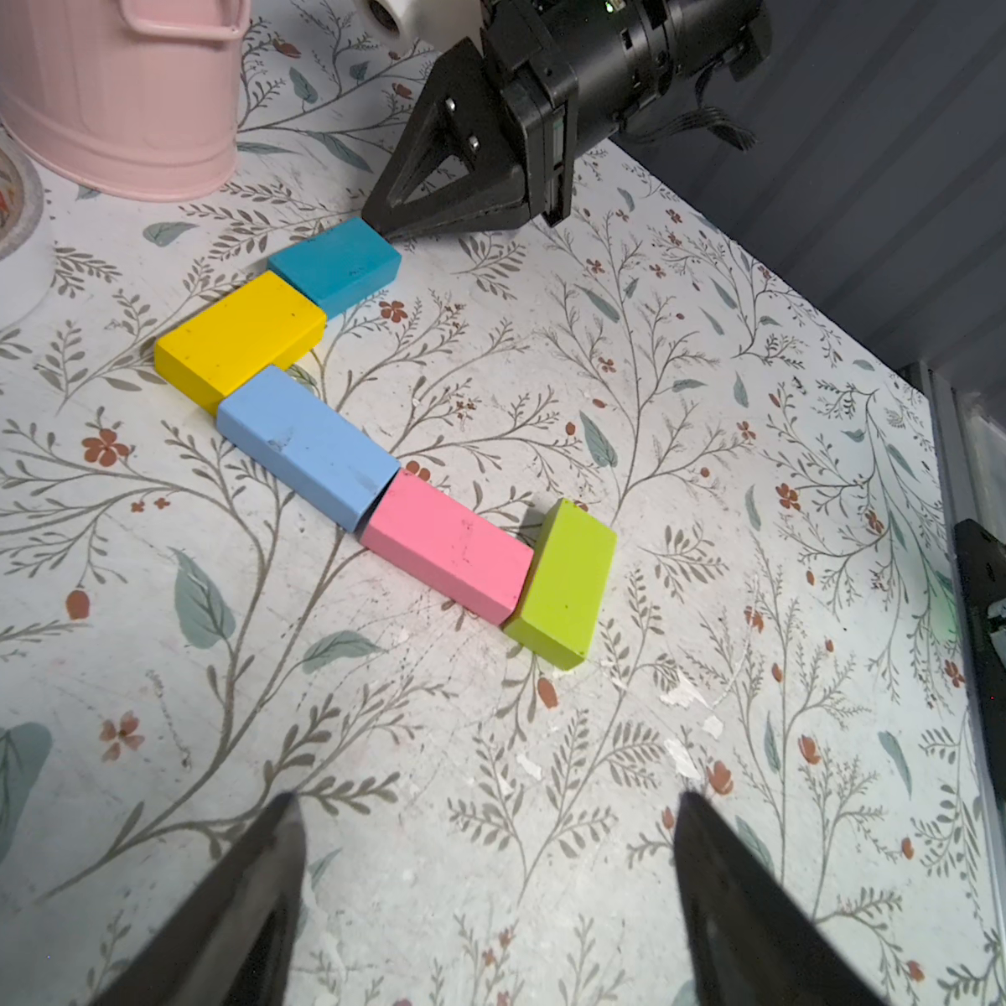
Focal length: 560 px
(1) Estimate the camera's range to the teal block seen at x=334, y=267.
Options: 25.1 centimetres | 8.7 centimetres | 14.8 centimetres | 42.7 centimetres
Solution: 25.1 centimetres
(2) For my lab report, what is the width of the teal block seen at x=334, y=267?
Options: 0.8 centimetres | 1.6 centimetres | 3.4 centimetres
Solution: 3.4 centimetres
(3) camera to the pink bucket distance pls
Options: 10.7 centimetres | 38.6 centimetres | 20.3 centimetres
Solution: 20.3 centimetres
